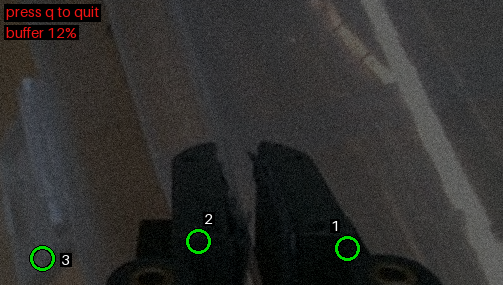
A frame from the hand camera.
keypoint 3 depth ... 7.8 in
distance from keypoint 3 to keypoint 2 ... 5.7 in
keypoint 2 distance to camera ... 3.1 in
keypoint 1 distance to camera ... 3.1 in
